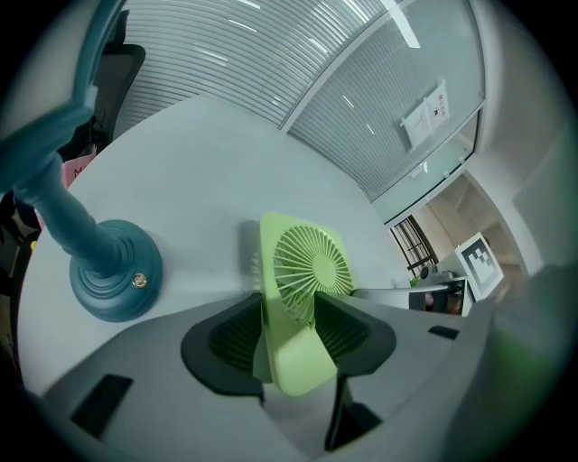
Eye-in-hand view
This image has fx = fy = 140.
Prompt: Depth to pixel x=215, y=164, please.
Response: 18.4 cm

Prompt: Would you say the fan at x=303, y=272 sits under 5 cm away from the camera? True or false?
Response: false

Prompt: For pixel x=217, y=153 and pixel x=255, y=300, how much farther from the camera is the first?
Response: 11.7 cm

Prompt: So how far away from us is pixel x=208, y=182 in this picture?
Response: 15.8 cm

Prompt: Can you tell how far pixel x=306, y=300 is from the camera?
Response: 10.4 cm

